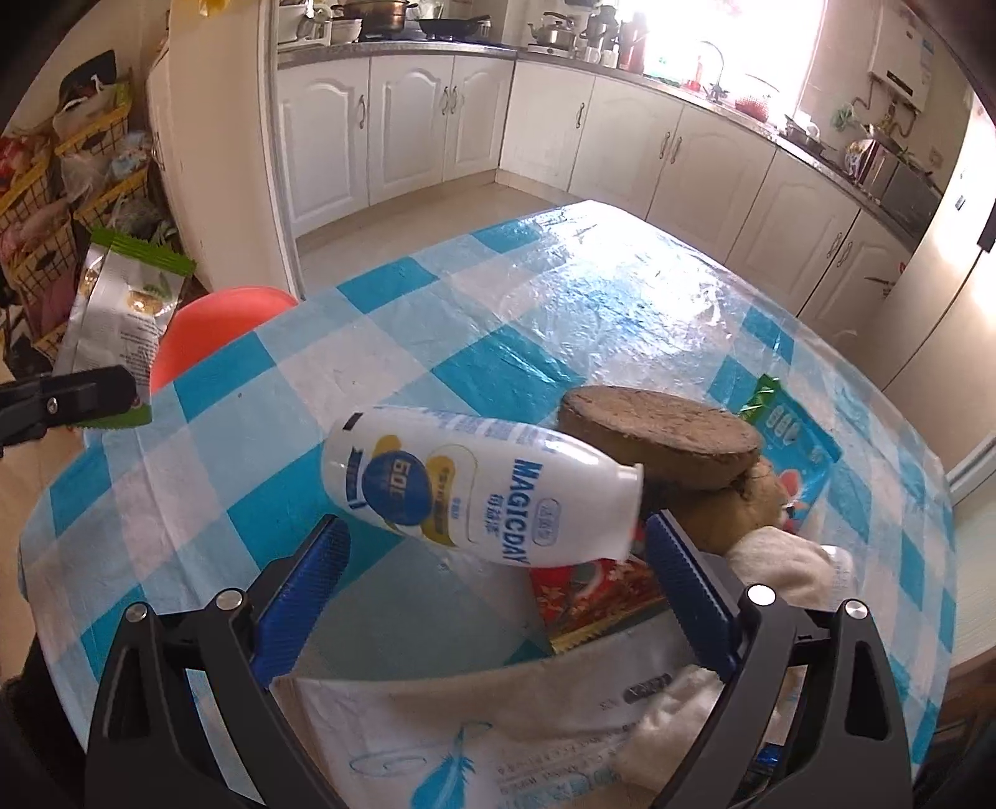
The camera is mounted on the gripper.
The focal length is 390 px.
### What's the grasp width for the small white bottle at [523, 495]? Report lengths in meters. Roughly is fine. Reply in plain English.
The true width of the small white bottle at [523, 495] is 0.04 meters.

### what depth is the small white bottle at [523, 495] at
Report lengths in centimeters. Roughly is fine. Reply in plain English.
The distance between the lens and the small white bottle at [523, 495] is 9 centimeters.

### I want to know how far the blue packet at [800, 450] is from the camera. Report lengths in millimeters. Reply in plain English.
In camera coordinates, the blue packet at [800, 450] has a depth of 169 millimeters.

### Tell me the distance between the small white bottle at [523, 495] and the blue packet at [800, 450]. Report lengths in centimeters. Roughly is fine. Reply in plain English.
The distance from the small white bottle at [523, 495] to the blue packet at [800, 450] is 18 centimeters.

